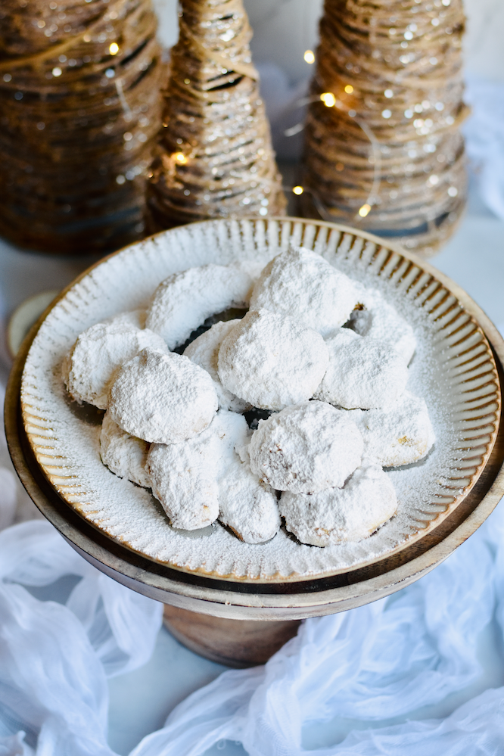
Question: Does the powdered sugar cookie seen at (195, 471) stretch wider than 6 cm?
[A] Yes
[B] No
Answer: [B]

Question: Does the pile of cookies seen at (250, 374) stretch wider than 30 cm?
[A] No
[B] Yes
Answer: [A]

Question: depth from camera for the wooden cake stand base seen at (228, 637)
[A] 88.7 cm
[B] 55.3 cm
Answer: [B]

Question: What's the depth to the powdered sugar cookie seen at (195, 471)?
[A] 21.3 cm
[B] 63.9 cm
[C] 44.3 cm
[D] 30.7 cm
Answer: [C]

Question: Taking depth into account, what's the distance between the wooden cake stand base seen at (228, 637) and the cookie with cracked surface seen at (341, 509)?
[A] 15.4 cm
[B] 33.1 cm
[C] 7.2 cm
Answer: [A]

